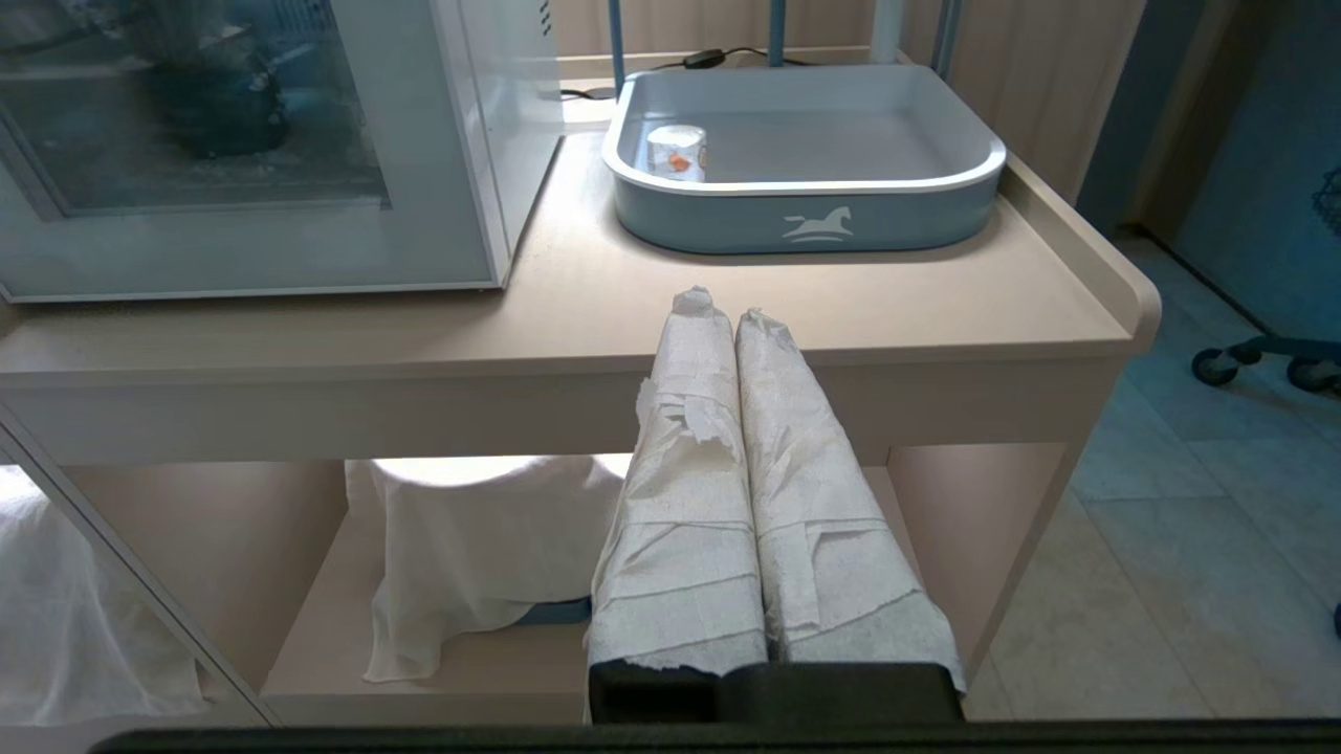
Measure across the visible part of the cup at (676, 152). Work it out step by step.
Physical span ~ 5.0 cm
Opposite edges: (646, 152), (705, 152)
Span in pixels = 705 - 646 = 59 px
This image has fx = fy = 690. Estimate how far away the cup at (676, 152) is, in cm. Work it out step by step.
Depth = focal length * physical span / span in pixels = 690 * 5.0 / 59 = 58.5 cm
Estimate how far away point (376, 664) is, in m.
0.810
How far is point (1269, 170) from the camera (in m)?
1.753
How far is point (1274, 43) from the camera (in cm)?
172.0
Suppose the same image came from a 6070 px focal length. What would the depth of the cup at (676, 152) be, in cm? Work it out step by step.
Depth = focal length * physical span / span in pixels = 6070 * 5.0 / 59 = 514.4 cm
